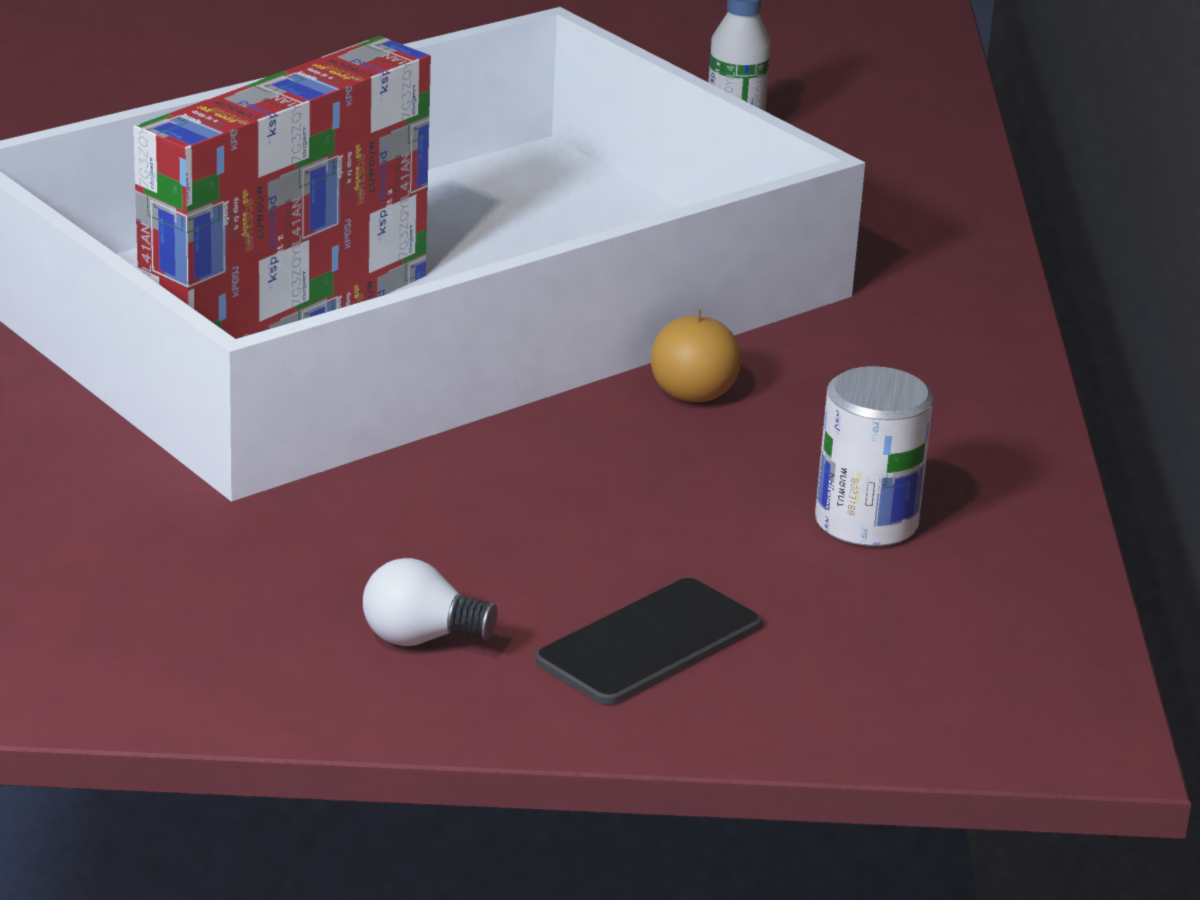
1. Estimate the camera's range to the spot at x=398, y=158. (Unit: feet) Number only.
7.8
2. Tell me the distance between the camera and the can at x=873, y=456. (Unit: feet) Number only.
6.9
3. The phone at x=647, y=640 is how far from the camera in feet? Number only.
6.6
